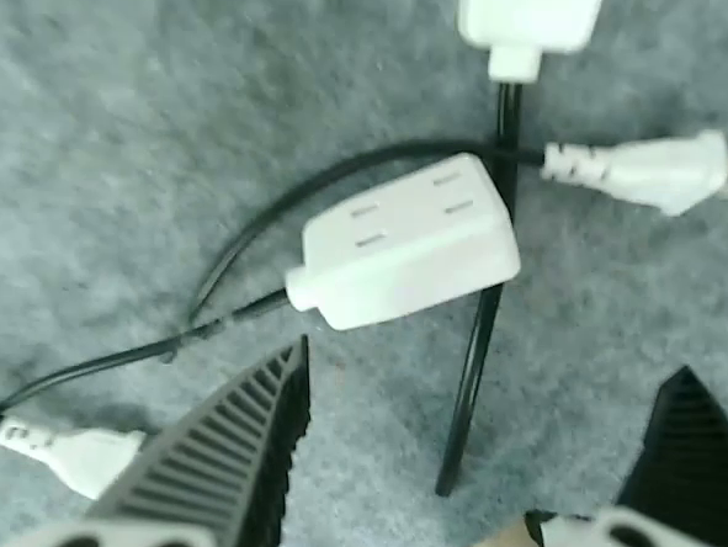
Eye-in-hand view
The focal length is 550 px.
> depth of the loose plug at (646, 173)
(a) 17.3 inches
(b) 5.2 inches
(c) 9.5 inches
b
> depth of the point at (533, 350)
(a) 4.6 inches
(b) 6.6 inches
b
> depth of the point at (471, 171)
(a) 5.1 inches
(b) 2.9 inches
a
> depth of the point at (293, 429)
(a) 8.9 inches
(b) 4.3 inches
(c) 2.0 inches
b
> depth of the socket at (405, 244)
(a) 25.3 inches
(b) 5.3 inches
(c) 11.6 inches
b
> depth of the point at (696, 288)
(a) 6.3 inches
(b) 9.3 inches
a
